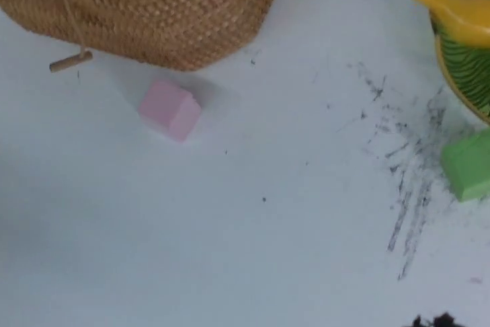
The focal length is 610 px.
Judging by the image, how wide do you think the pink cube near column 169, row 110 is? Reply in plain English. Roughly 48 millimetres.
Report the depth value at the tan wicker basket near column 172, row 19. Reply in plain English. Its depth is about 461 millimetres.
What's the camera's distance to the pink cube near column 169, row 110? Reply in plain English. Roughly 491 millimetres.
